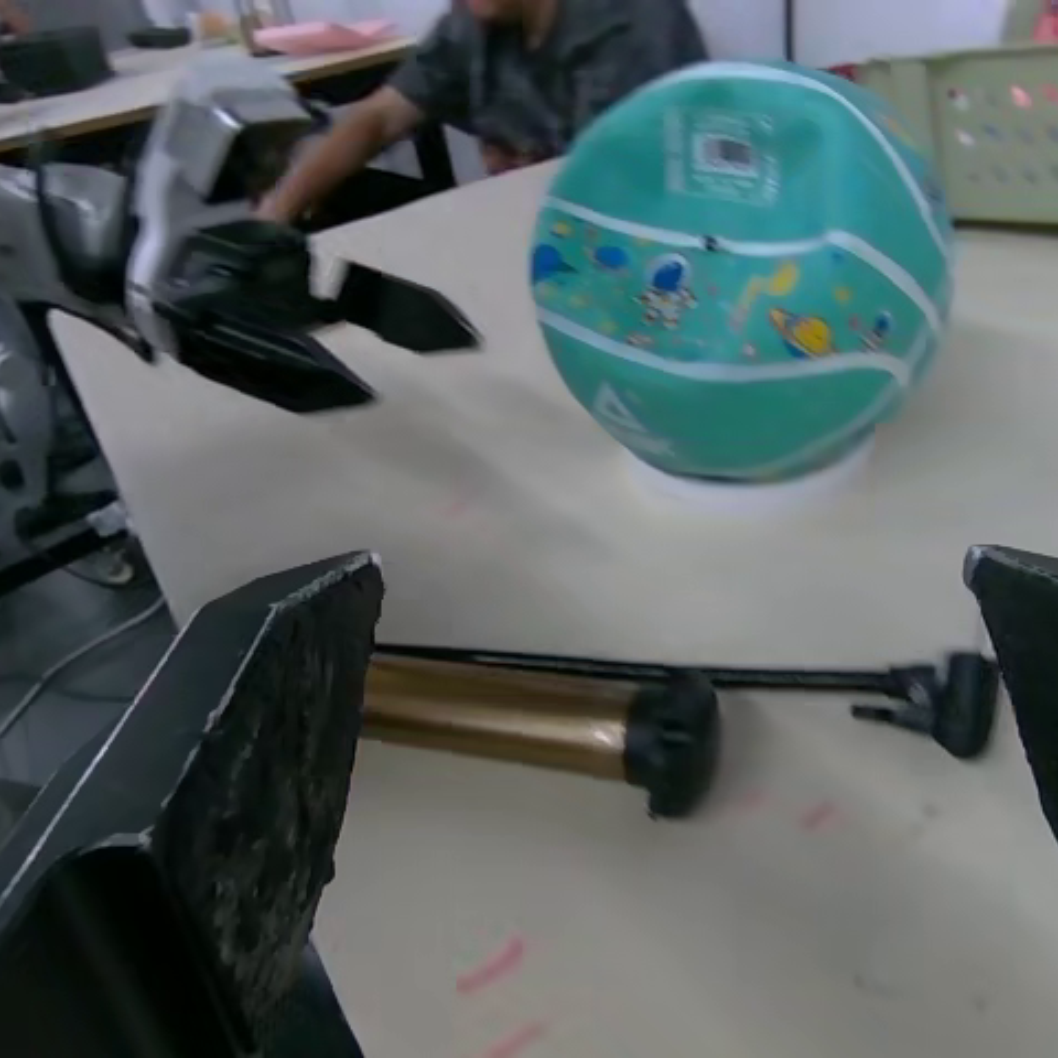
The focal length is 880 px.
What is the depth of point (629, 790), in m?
0.264
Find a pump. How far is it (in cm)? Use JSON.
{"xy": [552, 717], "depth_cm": 26.8}
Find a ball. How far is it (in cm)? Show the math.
Location: (748, 267)
Opposite edges: (577, 396), (908, 144)
Apparent size = √((908 − 577)² + (396 − 144)²) = 416 px
Real size ≈ 15.5 cm
Distance from the camera = focal length × real size / apparent size = 880 × 15.5 / 416 = 32.8 cm
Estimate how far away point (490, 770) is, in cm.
27.6
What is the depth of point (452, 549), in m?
0.375
